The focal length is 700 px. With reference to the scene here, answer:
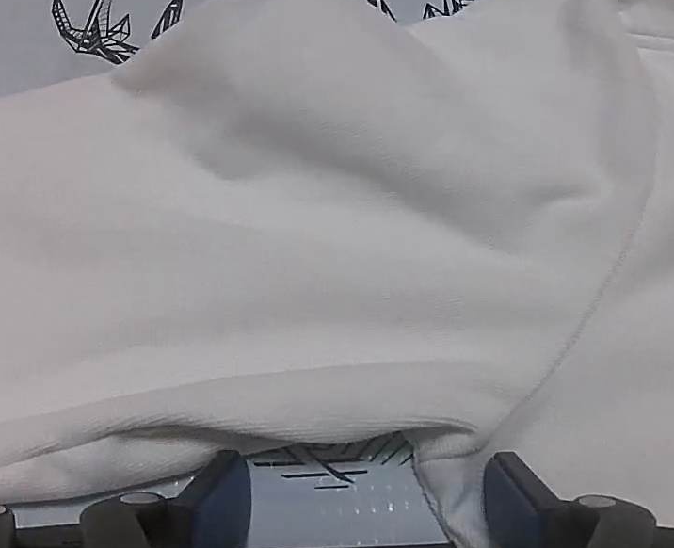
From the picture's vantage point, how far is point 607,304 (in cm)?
17.3

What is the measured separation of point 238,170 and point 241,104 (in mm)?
19

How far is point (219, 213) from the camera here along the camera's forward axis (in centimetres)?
19.3

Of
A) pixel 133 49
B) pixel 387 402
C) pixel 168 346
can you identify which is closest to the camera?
pixel 387 402

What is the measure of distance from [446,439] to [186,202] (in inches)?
3.83

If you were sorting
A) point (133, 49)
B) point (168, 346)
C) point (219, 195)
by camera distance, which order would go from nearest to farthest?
point (168, 346) → point (219, 195) → point (133, 49)

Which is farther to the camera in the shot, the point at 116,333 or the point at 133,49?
the point at 133,49

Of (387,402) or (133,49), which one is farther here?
(133,49)

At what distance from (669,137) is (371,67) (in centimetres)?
9.2

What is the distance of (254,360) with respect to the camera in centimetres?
16.8

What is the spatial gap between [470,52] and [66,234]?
0.137 meters

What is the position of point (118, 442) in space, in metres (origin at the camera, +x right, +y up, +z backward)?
(-0.053, -0.040, -0.160)

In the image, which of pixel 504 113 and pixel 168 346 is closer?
pixel 168 346

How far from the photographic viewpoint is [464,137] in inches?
7.77

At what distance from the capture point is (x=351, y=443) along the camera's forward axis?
6.25 inches

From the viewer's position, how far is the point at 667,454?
153 mm

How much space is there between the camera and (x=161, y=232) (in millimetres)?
191

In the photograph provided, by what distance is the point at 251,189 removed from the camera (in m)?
0.195

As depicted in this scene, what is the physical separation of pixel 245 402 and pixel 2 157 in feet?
0.406

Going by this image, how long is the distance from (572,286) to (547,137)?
50 mm

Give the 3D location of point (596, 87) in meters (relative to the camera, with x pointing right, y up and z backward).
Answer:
(0.081, 0.059, -0.205)

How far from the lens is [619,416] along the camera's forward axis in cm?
15.8

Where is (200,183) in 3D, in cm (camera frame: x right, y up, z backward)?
(-3.9, 2.6, -20.0)
